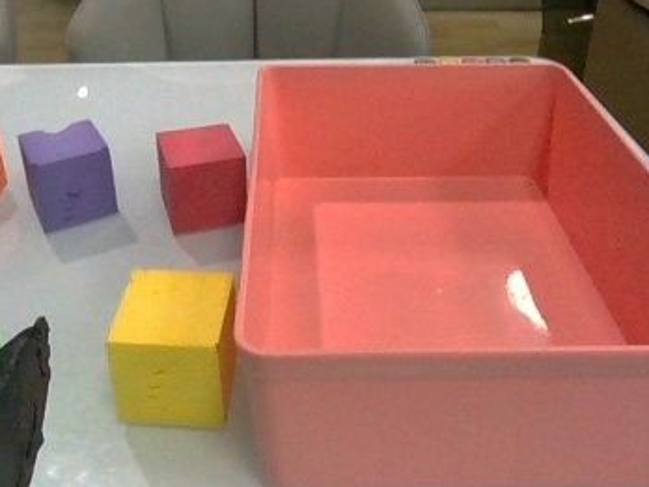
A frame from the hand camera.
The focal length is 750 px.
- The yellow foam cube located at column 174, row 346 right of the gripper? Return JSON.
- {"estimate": false}
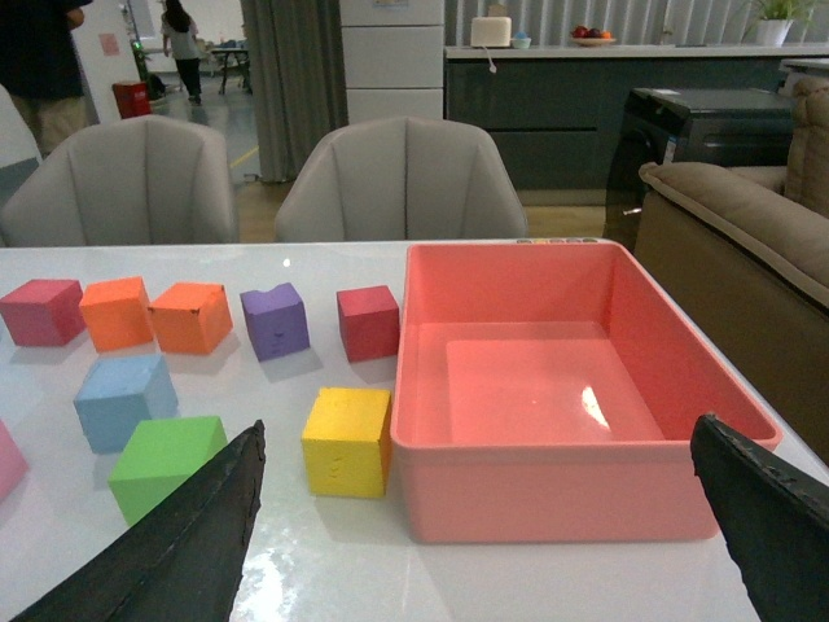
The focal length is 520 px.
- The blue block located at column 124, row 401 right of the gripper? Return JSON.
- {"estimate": false}
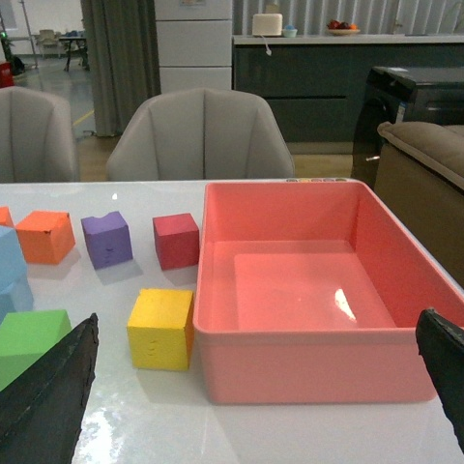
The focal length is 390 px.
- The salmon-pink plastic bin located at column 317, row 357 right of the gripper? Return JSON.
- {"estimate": true}
